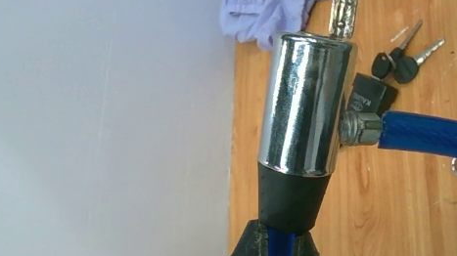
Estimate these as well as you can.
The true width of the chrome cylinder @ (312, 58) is 2 cm.
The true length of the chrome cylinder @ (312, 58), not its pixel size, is 4 cm.
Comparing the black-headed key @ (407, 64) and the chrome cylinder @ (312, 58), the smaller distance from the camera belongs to the chrome cylinder.
